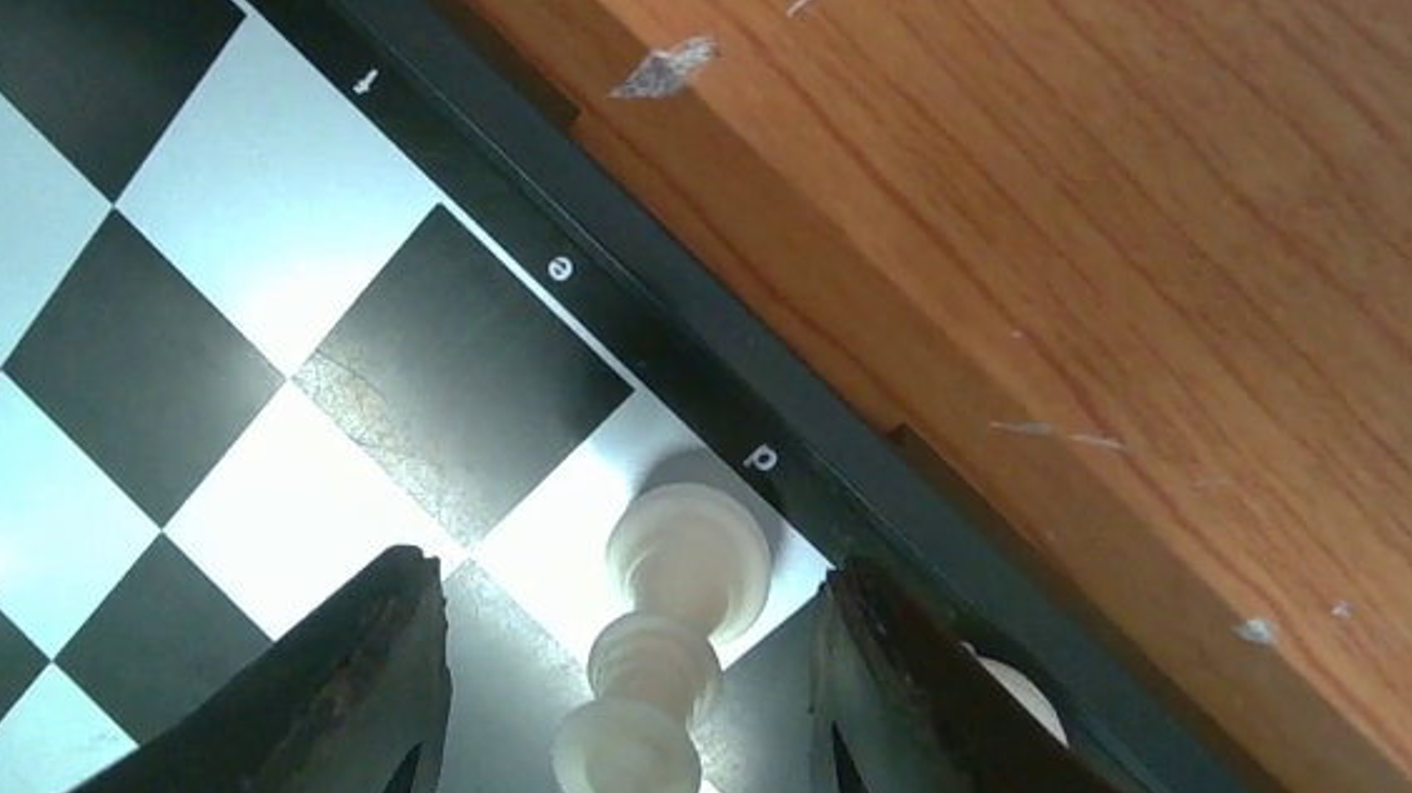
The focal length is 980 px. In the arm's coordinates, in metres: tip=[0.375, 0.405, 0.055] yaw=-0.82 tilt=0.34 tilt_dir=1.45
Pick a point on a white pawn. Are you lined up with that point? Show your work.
White pawn: pixel (689, 554)
Going straight down, the gripper lands at: (638, 605)
Error right in the image ≈ 0.003 m
Error up in the image ≈ 0.000 m
Image right, in the arm's axes = (cos(yaw), sin(yaw)) = (cos(-0.82), sin(-0.82)) = (0.682, -0.731)
Image up, in the arm's axes = (-sin(yaw), cos(yaw)) = (0.731, 0.682)
Move = error right · image right + error up · image up = 0.003 · (0.682, -0.731) + 0.000 · (0.731, 0.682) = (0.002, -0.002) m
Target = tip + move = (0.375, 0.405) + (0.002, -0.002) = (0.377, 0.403) m
Length of the move = √(0.002² + (-0.002)²) = 0.003 m
Lined up (within 0.02 m)? 0.003 < 0.02, so yes
